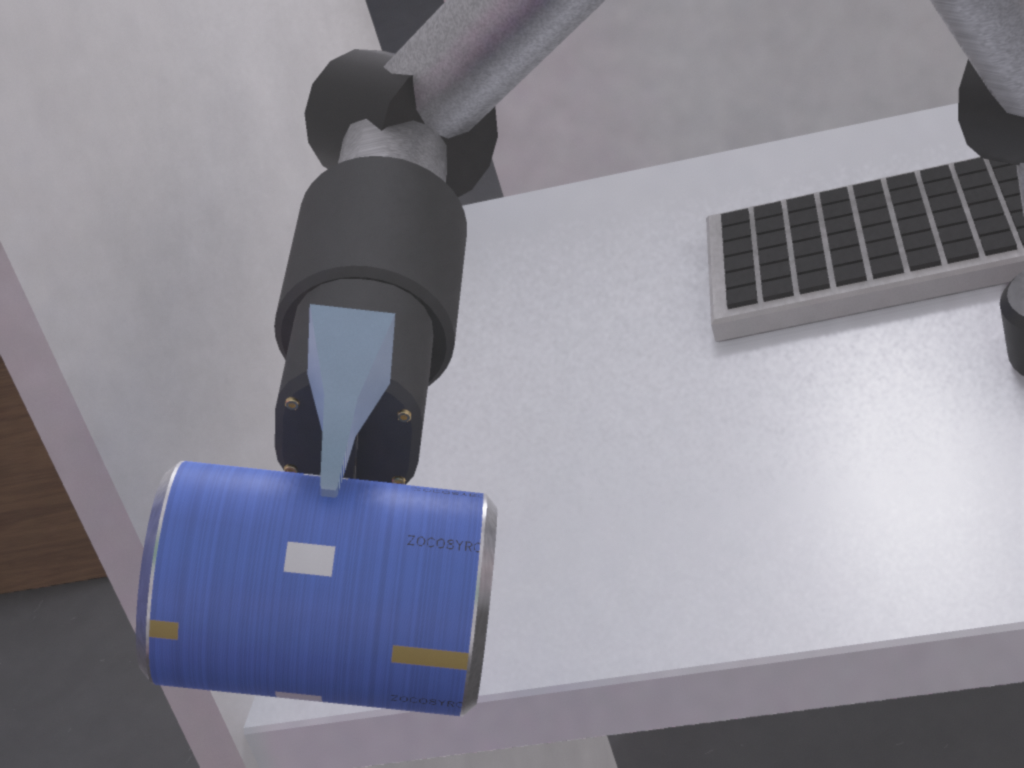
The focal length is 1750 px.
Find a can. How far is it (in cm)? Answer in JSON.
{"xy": [316, 589], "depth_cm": 54.6}
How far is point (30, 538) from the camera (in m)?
2.189
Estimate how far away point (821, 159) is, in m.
1.077
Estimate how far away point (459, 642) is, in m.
0.548
